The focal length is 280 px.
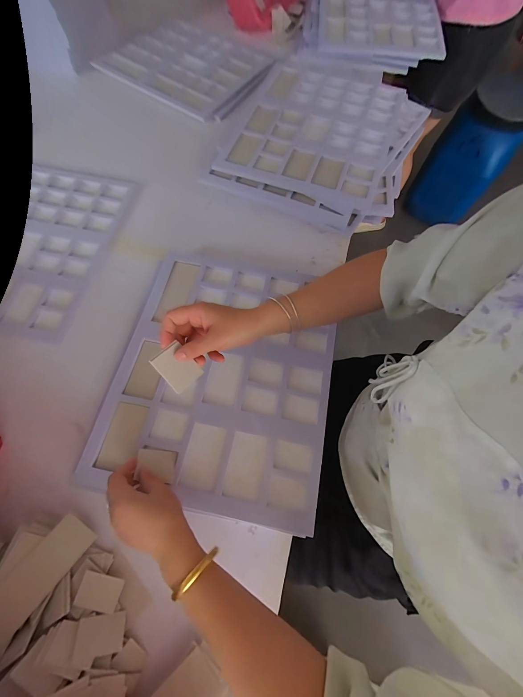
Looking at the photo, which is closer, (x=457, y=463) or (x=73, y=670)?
(x=457, y=463)

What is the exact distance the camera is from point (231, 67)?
0.837 metres

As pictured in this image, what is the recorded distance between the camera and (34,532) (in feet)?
1.274

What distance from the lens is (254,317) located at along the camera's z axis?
0.348m

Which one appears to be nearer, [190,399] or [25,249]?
[190,399]

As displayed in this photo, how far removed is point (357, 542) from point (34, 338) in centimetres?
65.8

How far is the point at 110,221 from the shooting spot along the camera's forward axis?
0.630m

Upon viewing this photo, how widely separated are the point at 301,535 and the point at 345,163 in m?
0.712

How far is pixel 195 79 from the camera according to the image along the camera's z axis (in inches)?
32.09

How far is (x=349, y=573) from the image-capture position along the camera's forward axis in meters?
0.431

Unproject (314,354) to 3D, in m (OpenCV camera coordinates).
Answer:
(0.090, 0.010, 0.474)

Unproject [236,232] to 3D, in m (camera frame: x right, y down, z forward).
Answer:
(-0.059, -0.271, 0.654)

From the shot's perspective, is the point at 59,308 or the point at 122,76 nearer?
the point at 59,308

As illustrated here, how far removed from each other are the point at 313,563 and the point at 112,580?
0.291 m

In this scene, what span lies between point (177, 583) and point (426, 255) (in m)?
0.427

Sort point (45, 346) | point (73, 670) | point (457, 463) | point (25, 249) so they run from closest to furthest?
point (457, 463) → point (73, 670) → point (45, 346) → point (25, 249)

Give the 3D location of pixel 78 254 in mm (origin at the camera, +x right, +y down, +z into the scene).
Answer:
(-388, -200, 594)

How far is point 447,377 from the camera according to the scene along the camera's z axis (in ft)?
0.727

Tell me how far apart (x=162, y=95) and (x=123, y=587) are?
3.615 feet

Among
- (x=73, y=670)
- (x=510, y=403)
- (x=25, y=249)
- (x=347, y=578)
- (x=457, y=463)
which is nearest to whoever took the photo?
(x=510, y=403)

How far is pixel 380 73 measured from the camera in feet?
2.777

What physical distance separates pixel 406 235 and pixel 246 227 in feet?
4.090

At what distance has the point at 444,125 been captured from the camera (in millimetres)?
1140
